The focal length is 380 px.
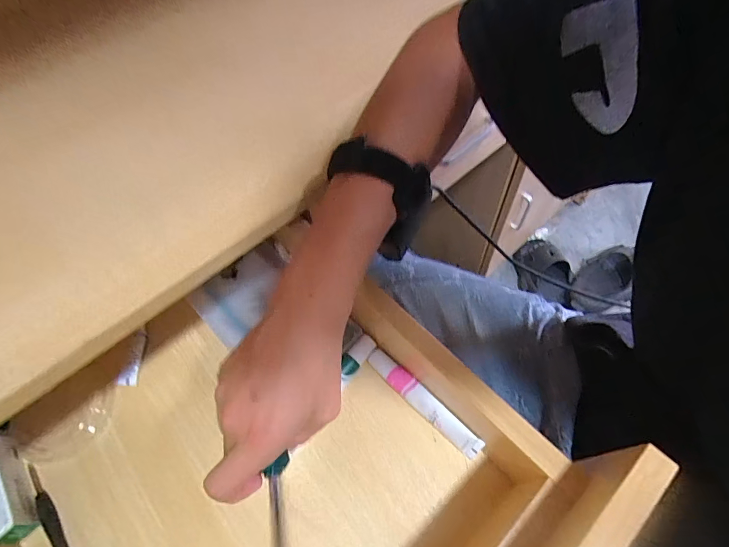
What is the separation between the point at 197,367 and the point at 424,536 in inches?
9.91

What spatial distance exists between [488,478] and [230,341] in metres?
0.265

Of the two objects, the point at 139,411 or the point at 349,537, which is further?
the point at 139,411

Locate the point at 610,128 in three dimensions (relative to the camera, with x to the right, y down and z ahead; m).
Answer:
(0.156, -0.092, 0.241)

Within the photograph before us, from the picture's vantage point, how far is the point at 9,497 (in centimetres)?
30.4

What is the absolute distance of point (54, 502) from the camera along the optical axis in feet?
1.047

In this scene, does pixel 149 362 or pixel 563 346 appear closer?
pixel 149 362

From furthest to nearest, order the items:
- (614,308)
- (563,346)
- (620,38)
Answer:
1. (614,308)
2. (563,346)
3. (620,38)

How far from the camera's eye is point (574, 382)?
0.398 metres

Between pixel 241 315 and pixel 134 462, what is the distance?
0.155m

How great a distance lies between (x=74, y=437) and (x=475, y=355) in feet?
1.374

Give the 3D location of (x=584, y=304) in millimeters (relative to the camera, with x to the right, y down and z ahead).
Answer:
(554, 77, 956)

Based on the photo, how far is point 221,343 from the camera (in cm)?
38.0

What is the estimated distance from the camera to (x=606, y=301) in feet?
3.139

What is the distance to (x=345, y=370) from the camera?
13.80 inches

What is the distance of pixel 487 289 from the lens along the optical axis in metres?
0.497

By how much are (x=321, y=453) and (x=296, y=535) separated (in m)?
0.061

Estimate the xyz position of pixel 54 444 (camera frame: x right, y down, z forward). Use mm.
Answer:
(-283, 155, 345)

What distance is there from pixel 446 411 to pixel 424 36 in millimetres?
303

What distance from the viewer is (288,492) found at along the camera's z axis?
0.314 meters

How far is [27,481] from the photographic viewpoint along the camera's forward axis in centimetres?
32.3

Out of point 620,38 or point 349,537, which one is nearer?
point 620,38

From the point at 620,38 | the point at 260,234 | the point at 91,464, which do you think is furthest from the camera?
the point at 91,464
